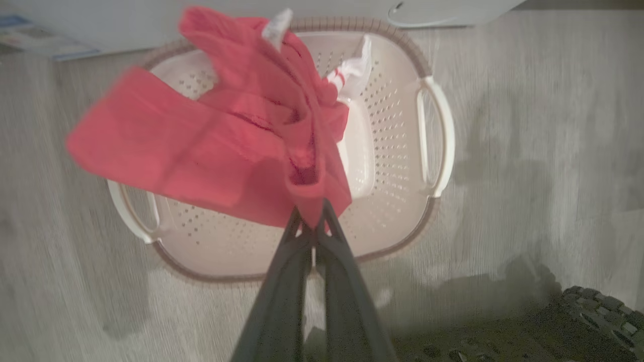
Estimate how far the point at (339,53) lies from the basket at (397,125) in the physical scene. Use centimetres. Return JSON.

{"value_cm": 10.0}

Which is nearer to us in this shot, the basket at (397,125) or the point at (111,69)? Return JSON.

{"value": "basket at (397,125)"}

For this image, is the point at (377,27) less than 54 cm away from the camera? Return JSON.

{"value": true}

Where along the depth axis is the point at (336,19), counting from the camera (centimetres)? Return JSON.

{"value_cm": 22.2}

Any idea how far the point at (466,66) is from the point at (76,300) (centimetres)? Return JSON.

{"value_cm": 77.6}

